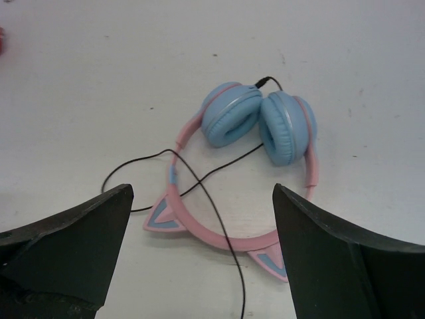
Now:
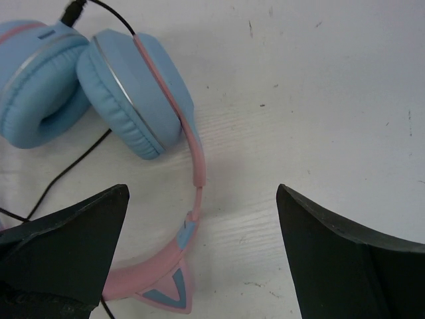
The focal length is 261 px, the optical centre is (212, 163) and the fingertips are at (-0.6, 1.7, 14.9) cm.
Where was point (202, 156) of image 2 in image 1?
[318, 167]
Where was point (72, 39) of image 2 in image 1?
[259, 92]
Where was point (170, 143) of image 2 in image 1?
[299, 155]
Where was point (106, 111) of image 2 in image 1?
[275, 123]
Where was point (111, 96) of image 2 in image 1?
[281, 116]
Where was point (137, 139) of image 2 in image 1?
[286, 142]
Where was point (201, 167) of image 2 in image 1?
[316, 172]
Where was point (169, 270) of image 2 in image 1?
[275, 242]
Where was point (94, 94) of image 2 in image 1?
[271, 114]
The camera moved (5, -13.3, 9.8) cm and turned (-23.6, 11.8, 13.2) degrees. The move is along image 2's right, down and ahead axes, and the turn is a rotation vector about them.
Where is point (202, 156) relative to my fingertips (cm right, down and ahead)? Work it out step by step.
In image 1: (318, 167)
Lens distortion: small
With the camera's turn undone = (318, 167) rotated by (23.6, -11.8, -13.2) degrees = (252, 38)
Shift in y = 38 - 156 = -118 px
Pixels from centre = 38 - 163 = -125 px
Depth = (focal length * move down - pixels from centre * move ahead) / shift = (261 * (-13.3) - (-125) * 9.8) / (-118) = (-3471.3 - (-1225)) / (-118) = -2246.3 / (-118) = 19.0 cm
Right of the camera = (x - centre x) * depth / focal length = (202 - 212) * 19.0 / 261 = -0.7 cm
Down from the camera = (y - centre y) * depth / focal length = (156 - 163) * 19.0 / 261 = -0.5 cm
Offset = (right, down, depth) - fingertips = (-0.7, -0.5, 19.0) - (-0.6, 1.7, 14.9) = (-0.1, -2.2, 4.1) cm
Between the fingers? no
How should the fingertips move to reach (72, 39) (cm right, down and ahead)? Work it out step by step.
In image 1: (259, 92)
Lens distortion: small
With the camera's turn undone = (259, 92) rotated by (23.6, -11.8, -13.2) degrees = (173, -50)
Shift in x = 173 - 72 = 101 px
Pixels from centre = 173 - 212 = -39 px
Depth = (focal length * move right - pixels from centre * move ahead) / shift = (261 * 5 - (-39) * 9.8) / 101 = (1305 - (-382.2)) / 101 = 1687.2 / 101 = 16.7 cm
Right of the camera ~ -9.2 cm
Down from the camera ~ -8.0 cm
Offset = (right, down, depth) - fingertips = (-9.2, -8.0, 16.7) - (-0.6, 1.7, 14.9) = (-8.6, -9.7, 1.8) cm
Between the fingers? no
